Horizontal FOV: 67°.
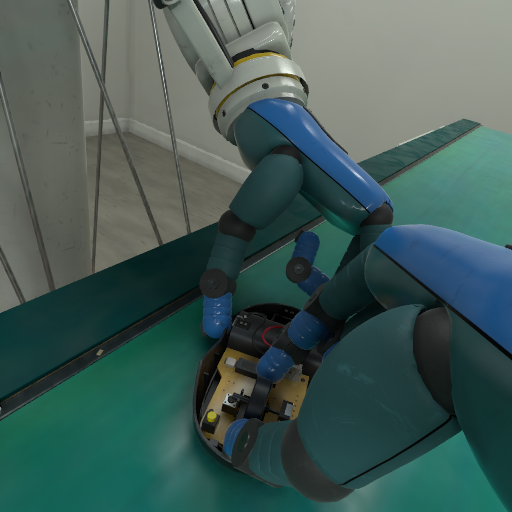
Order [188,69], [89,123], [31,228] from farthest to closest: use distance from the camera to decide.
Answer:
[89,123] > [188,69] > [31,228]

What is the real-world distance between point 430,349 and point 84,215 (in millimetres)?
630

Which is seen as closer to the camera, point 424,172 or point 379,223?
point 379,223

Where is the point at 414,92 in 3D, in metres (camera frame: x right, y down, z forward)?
(0.696, -0.718, 1.698)

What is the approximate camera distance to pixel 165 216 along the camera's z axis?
1.886 meters

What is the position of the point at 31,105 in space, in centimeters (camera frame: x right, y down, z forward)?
(-27.2, -18.3, 46.9)

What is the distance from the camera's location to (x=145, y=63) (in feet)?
8.407

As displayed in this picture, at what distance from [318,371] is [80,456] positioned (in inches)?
4.47

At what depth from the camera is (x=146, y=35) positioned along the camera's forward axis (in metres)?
2.476

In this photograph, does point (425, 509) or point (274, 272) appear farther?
point (274, 272)

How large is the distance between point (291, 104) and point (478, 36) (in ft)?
5.633

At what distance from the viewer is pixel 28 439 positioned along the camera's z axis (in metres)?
0.155

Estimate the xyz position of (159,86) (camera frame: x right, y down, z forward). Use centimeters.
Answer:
(-63.9, -112.2, 256.0)

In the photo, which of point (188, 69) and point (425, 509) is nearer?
point (425, 509)

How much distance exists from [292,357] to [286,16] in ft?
1.594

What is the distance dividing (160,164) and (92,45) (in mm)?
833

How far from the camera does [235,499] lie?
0.493ft

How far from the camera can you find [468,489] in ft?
0.562

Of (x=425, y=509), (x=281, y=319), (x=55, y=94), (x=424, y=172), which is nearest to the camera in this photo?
(x=425, y=509)

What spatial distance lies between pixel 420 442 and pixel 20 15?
1.762 feet

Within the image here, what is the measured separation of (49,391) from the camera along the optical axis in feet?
0.571

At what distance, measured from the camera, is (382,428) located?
0.081 metres

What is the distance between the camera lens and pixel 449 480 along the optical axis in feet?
0.569
